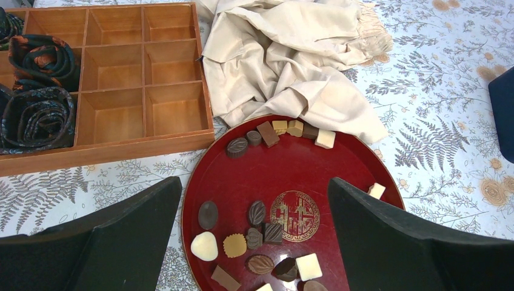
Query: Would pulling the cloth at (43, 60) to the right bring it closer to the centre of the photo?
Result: Yes
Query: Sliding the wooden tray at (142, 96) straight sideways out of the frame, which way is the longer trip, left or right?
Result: Right
